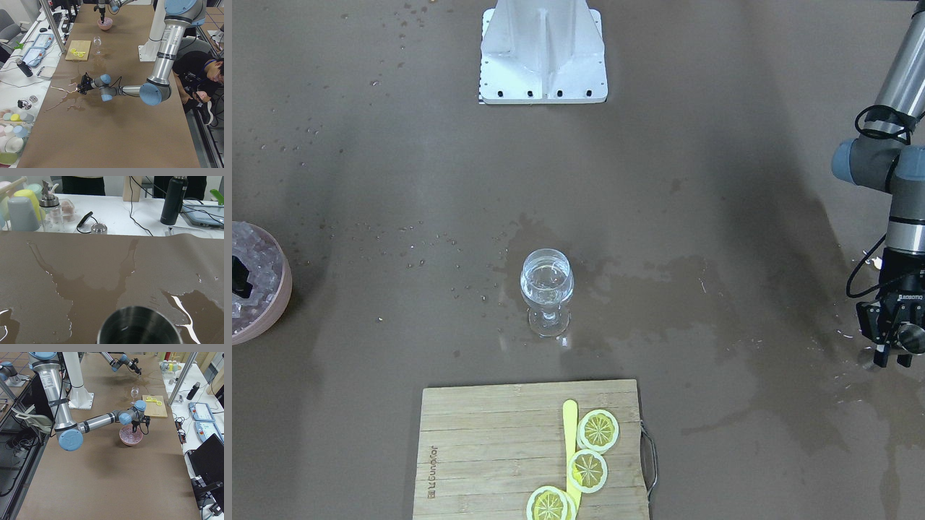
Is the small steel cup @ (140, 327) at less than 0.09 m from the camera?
Nope.
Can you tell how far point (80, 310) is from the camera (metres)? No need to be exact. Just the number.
0.24
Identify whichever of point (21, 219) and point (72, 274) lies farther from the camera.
point (21, 219)
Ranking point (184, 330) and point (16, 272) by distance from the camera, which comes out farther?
point (16, 272)
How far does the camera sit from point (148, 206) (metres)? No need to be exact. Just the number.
0.91
